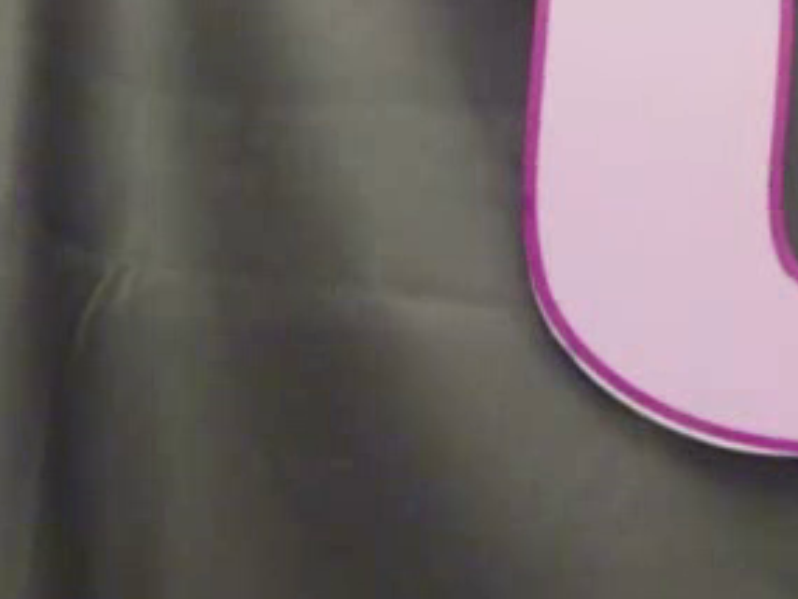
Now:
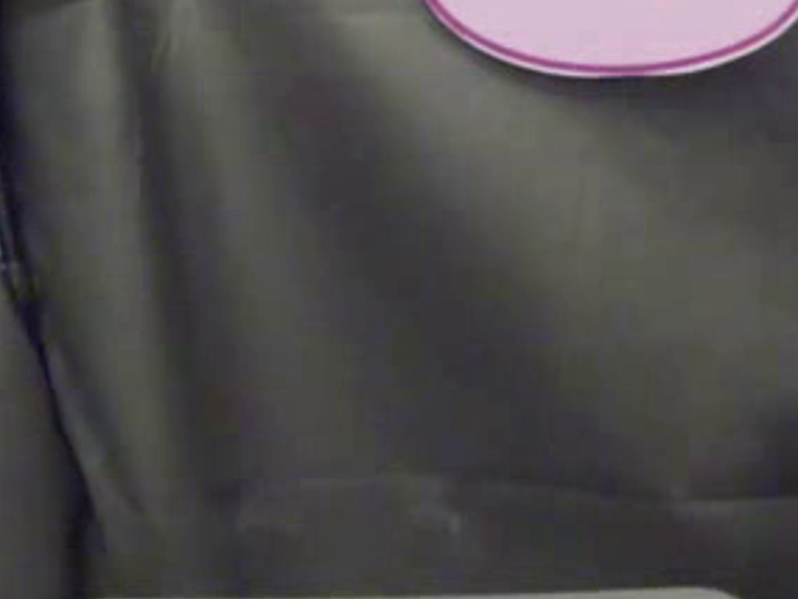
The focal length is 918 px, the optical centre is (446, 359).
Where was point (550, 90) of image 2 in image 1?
[695, 466]
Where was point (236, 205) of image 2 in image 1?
[179, 563]
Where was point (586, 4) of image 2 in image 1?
[781, 336]
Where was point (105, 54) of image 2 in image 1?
[3, 301]
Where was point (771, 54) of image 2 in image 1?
out of view
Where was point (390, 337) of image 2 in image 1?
out of view
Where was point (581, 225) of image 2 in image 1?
out of view
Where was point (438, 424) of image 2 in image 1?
out of view
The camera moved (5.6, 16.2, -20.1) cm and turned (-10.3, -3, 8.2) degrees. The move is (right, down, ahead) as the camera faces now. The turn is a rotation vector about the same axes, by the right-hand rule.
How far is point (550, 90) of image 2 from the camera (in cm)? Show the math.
In image 1: (695, 466)
Lens distortion: too large to triangulate
Estimated depth ~ 55.3 cm
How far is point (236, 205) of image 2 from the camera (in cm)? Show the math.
In image 1: (179, 563)
Lens distortion: too large to triangulate
Estimated depth ~ 59.0 cm
